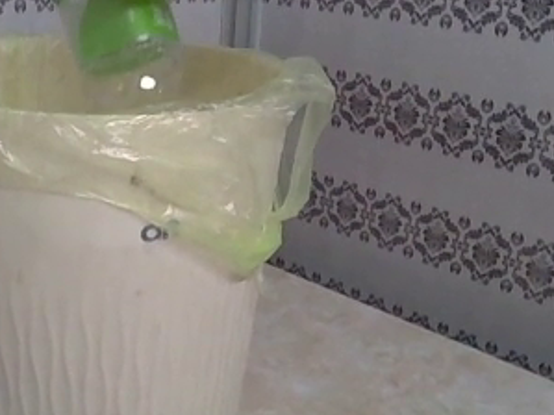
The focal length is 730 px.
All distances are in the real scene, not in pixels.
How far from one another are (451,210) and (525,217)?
0.267 ft

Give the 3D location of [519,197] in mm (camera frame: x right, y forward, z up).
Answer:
(251, 779, 10)

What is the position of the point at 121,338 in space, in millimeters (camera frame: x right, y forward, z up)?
(-91, 422, -77)

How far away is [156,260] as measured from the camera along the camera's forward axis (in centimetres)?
40.8

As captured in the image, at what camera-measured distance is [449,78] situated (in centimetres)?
79.5

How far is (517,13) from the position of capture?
2.412 feet

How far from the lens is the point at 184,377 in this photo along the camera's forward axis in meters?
0.46

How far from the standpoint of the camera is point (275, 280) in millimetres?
875

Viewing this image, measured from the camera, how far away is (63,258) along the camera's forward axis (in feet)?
1.28

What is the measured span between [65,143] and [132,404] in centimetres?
17.7

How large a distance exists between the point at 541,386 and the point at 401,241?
0.779ft

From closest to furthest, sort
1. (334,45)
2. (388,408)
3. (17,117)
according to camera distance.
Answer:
(17,117), (388,408), (334,45)

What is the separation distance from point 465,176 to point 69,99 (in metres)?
0.44

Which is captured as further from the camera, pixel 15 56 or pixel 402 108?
pixel 402 108

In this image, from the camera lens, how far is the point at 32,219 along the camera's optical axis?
1.248 ft

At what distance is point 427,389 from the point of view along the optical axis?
68.7cm

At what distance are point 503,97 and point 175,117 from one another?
0.48 meters

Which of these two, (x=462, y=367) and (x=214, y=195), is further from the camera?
(x=462, y=367)

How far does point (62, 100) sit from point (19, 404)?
264 mm

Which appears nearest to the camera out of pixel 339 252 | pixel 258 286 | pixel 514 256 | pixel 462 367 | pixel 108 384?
pixel 108 384

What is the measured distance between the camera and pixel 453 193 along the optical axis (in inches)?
32.50

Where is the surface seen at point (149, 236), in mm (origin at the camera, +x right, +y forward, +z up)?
(-71, 398, -16)

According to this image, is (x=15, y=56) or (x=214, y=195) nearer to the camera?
(x=214, y=195)
